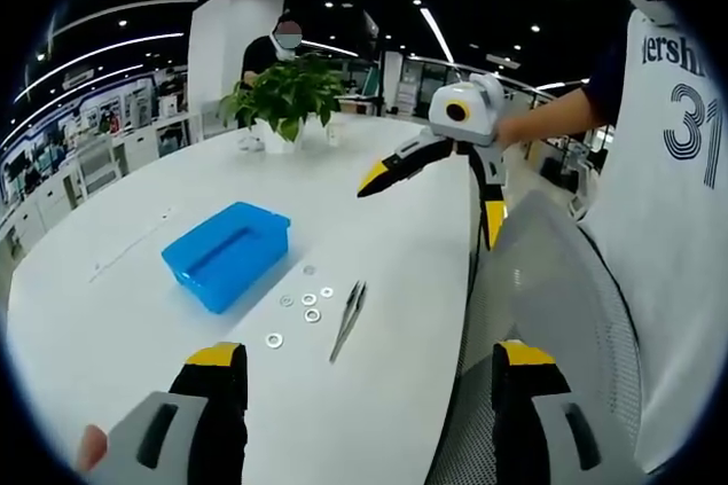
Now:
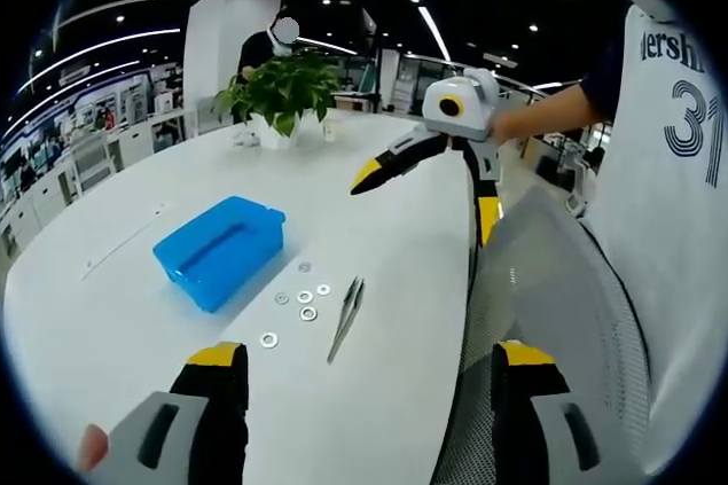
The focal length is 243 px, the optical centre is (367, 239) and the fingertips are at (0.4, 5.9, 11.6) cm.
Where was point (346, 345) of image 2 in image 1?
[348, 346]
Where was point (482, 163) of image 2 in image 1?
[487, 167]
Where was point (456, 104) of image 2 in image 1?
[463, 110]
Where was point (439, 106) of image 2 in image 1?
[446, 111]
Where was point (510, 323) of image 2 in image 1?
[509, 327]
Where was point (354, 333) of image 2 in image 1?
[356, 334]
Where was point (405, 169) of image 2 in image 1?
[410, 172]
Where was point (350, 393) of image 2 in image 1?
[351, 393]
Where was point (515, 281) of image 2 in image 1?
[519, 282]
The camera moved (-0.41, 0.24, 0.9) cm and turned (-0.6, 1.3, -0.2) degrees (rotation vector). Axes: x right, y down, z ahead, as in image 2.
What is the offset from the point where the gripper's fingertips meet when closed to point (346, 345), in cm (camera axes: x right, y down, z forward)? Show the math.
In image 1: (348, 346)
Lens distortion: small
With the camera's turn undone = (348, 346) rotated by (0.6, -1.3, 0.2) degrees = (342, 343)
Shift in x = 342 − 346 = -4 px, too small to triangulate
Depth by eye ≈ 23.6 cm
Right of the camera ≈ -2.2 cm
Down from the camera ≈ 11.1 cm
Offset = (right, down, depth) − fingertips = (-2.2, 11.1, 23.6) − (0.4, 5.9, 11.6) = (-2.6, 5.2, 12.0) cm
Is that point where the fingertips would close? no
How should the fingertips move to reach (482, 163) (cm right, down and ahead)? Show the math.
In image 1: (487, 167)
Lens distortion: too large to triangulate
Depth by eye ≈ 23.2 cm
Right of the camera ≈ 12.4 cm
Down from the camera ≈ -8.2 cm
Offset = (right, down, depth) − fingertips = (12.4, -8.2, 23.2) − (0.4, 5.9, 11.6) = (12.0, -14.1, 11.6) cm
Is that point where the fingertips would close? no
